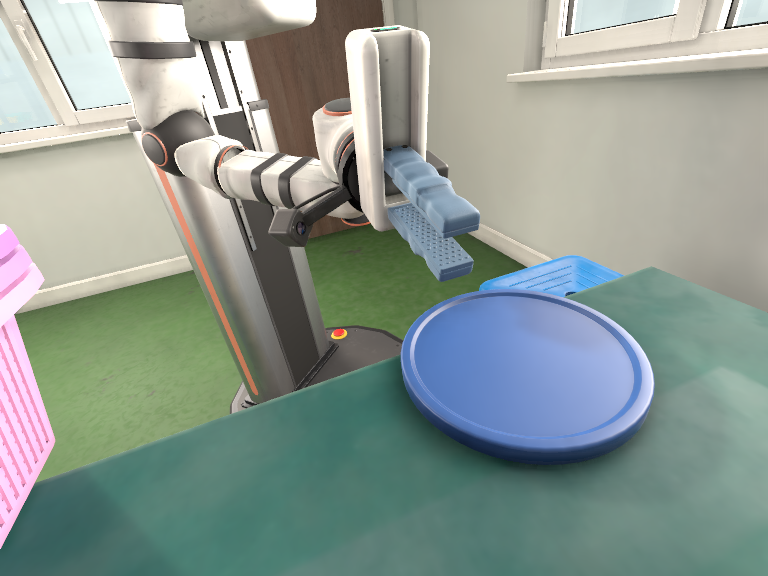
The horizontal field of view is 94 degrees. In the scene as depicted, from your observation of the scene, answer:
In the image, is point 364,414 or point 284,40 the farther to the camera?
point 284,40

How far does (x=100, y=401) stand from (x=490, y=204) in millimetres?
1923

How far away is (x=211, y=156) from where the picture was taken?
43.2 cm

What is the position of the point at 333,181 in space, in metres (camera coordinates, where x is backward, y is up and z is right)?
(-0.367, 0.109, -0.052)

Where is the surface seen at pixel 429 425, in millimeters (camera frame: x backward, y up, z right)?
(-159, -61, 20)

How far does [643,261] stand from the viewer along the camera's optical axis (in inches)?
47.41

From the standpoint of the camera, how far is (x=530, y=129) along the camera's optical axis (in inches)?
59.51

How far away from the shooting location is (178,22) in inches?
15.60

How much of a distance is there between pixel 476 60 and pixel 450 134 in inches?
17.32

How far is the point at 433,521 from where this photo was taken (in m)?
0.125

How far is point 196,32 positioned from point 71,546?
0.599m

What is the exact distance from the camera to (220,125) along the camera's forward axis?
0.609 m

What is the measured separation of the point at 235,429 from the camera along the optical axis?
0.559 ft

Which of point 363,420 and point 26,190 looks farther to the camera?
point 26,190

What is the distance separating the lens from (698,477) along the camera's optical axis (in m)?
0.126

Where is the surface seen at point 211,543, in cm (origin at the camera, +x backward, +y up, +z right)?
(-12.8, -9.1, -6.1)

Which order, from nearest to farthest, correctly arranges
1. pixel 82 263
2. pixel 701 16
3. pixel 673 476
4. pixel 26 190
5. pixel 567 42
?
1. pixel 673 476
2. pixel 701 16
3. pixel 567 42
4. pixel 26 190
5. pixel 82 263

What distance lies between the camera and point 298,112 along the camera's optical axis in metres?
2.089

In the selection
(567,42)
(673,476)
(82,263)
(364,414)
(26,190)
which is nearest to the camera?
(673,476)

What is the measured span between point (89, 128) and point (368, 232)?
62.68 inches

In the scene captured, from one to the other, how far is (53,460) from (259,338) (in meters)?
0.939

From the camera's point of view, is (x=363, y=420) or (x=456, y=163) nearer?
(x=363, y=420)

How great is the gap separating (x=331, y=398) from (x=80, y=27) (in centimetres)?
416.3
